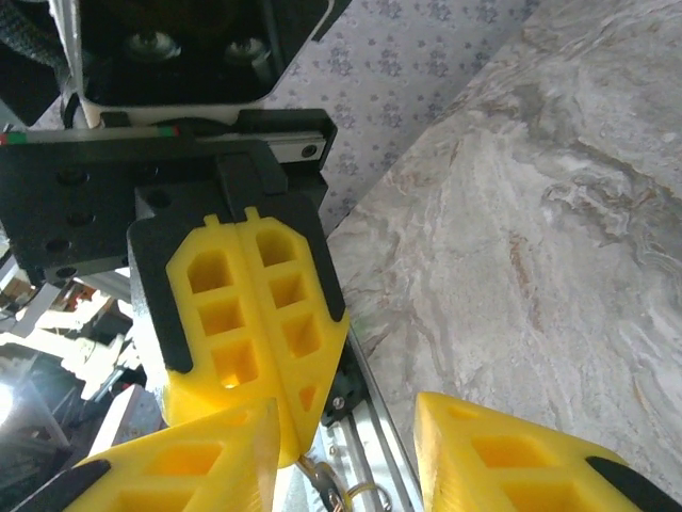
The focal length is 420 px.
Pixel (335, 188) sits 78.2 cm from the camera.
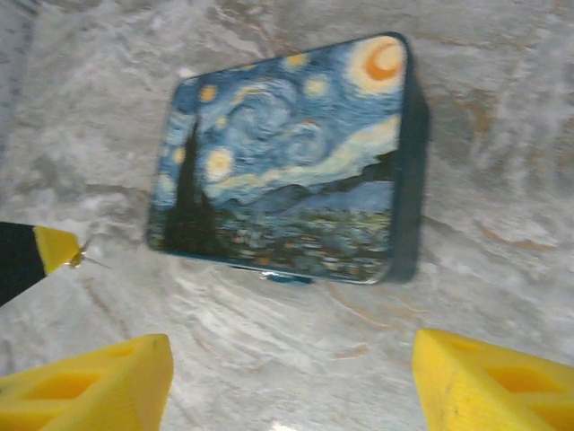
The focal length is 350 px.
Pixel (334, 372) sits 23.4 cm from the camera.
